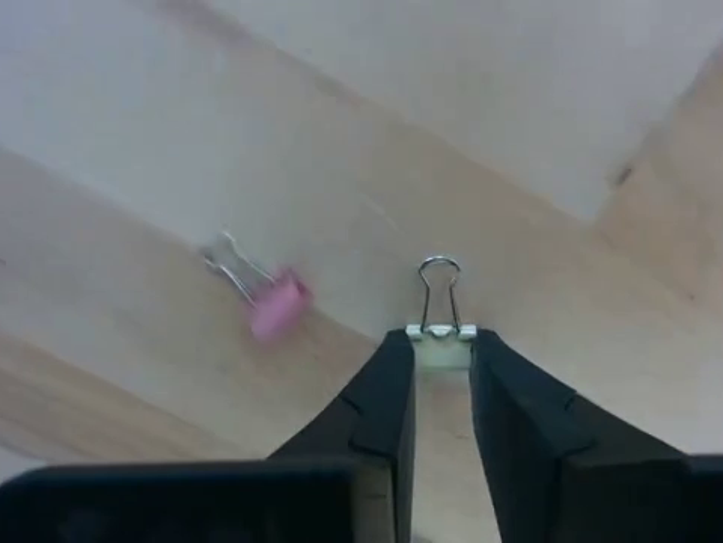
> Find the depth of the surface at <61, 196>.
11.8 cm
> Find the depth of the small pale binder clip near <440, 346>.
11.2 cm
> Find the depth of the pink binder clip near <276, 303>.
11.6 cm
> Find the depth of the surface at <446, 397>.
12.0 cm
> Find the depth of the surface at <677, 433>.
11.4 cm
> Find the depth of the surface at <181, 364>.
12.8 cm
